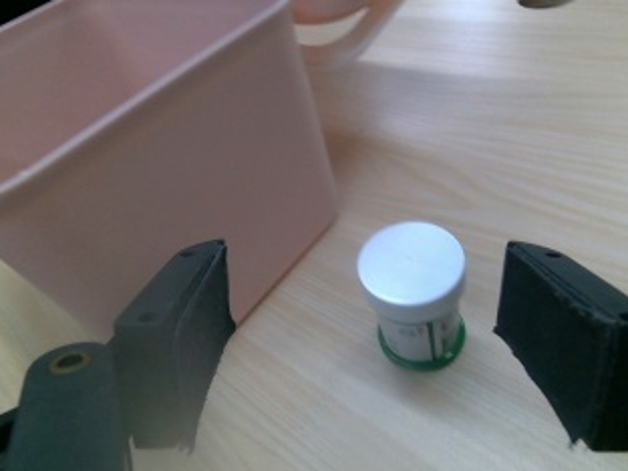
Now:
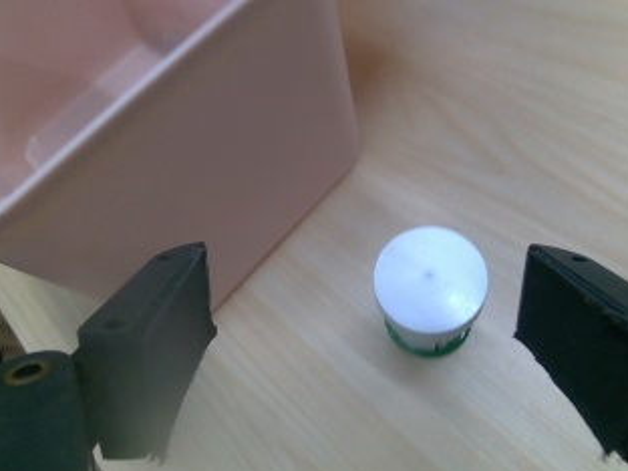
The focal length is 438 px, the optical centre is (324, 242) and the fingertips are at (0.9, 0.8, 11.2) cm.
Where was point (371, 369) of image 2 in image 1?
[369, 390]
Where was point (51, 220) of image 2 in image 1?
[57, 205]
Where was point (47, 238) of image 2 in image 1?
[50, 225]
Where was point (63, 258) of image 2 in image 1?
[62, 255]
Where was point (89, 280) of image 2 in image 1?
[88, 298]
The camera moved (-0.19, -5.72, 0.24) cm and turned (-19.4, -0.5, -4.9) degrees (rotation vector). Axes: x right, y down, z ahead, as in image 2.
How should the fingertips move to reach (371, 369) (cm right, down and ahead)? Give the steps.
Same point in image 1: (369, 390)
Lens distortion: small
Without the rotation = (369, 390) rotated by (19.4, 0.5, 4.9) degrees = (364, 240)
Disparity in y = 240 - 369 = -129 px
Pixels from centre = 240 - 242 = -2 px
Depth = (focal length * move down - pixels from centre * move ahead) / disparity = (438 * (-5.72) - (-2) * 0.24) / (-129) = (-2505.36 - (-0.48)) / (-129) = -2504.88 / (-129) = 19.4 cm
Right of the camera = (x - centre x) * depth / focal length = (371 - 324) * 19.4 / 438 = 2.1 cm
Down from the camera = (y - centre y) * depth / focal length = (369 - 242) * 19.4 / 438 = 5.6 cm
Offset = (right, down, depth) - fingertips = (2.1, 5.6, 19.4) - (0.9, 0.8, 11.2) = (1.2, 4.8, 8.2) cm
Between the fingers? no
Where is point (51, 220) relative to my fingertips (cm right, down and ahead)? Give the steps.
Same point in image 1: (57, 205)
Lens distortion: small
Without the rotation = (57, 205) rotated by (19.4, 0.5, 4.9) degrees = (47, 20)
Disparity in y = 20 - 220 = -200 px
Pixels from centre = 20 - 242 = -222 px
Depth = (focal length * move down - pixels from centre * move ahead) / disparity = (438 * (-5.72) - (-222) * 0.24) / (-200) = (-2505.36 - (-53.28)) / (-200) = -2452.08 / (-200) = 12.3 cm
Right of the camera = (x - centre x) * depth / focal length = (51 - 324) * 12.3 / 438 = -7.7 cm
Down from the camera = (y - centre y) * depth / focal length = (220 - 242) * 12.3 / 438 = -0.6 cm
Offset = (right, down, depth) - fingertips = (-7.7, -0.6, 12.3) - (0.9, 0.8, 11.2) = (-8.6, -1.4, 1.1) cm
Between the fingers? no
